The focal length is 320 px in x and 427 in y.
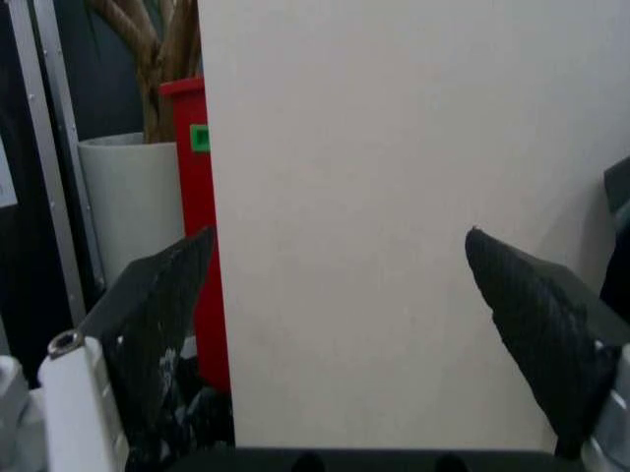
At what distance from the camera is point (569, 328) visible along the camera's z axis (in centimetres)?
7.9

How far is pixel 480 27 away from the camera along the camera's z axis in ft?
1.118

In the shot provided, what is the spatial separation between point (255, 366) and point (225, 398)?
254 millimetres

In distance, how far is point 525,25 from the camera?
1.084ft

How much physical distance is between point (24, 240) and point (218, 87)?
19.03 inches

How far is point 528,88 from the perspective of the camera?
34.2 centimetres

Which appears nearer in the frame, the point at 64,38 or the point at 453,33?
the point at 453,33

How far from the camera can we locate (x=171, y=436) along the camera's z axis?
64.5 cm

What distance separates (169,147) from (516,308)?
0.734 metres

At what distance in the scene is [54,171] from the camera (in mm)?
641

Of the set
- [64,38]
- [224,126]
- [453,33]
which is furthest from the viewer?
[64,38]

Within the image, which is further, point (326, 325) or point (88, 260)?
point (88, 260)

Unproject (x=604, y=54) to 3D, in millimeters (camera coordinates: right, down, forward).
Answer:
(293, -138, 319)

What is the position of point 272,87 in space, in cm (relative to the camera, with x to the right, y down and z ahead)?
(-5.2, -14.7, 41.3)

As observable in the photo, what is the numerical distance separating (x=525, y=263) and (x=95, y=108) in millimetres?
1115

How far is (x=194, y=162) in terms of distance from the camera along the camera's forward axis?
2.045 feet

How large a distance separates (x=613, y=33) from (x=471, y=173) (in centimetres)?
15.7

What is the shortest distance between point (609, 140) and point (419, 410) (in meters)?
0.330

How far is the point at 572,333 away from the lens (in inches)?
3.05

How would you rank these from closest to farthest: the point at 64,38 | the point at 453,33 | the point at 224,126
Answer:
the point at 453,33 < the point at 224,126 < the point at 64,38

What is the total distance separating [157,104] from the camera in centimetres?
80.8

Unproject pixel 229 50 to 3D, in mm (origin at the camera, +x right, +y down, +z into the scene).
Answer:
(-108, -185, 418)
